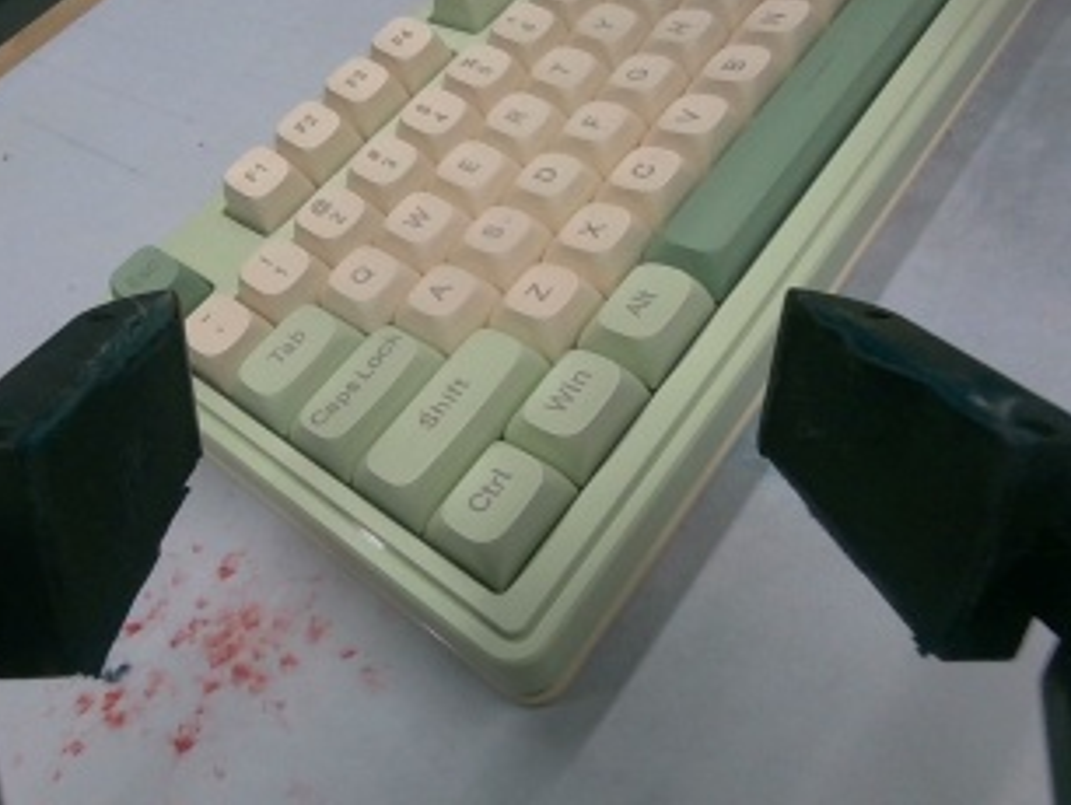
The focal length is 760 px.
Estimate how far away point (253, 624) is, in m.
0.161
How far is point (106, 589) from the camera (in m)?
0.080
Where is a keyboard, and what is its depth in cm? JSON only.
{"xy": [607, 148], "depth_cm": 17.0}
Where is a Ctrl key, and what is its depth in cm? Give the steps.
Position in the image: (505, 505)
Opposite edges: (459, 565), (538, 462)
Size in the image = sqrt((538 - 459)^2 + (565 - 462)^2) = 130 px
Real size ≈ 2.2 cm
Depth = focal length * real size / size in the image = 760 * 2.2 / 130 = 12.9 cm
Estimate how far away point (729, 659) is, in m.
0.130
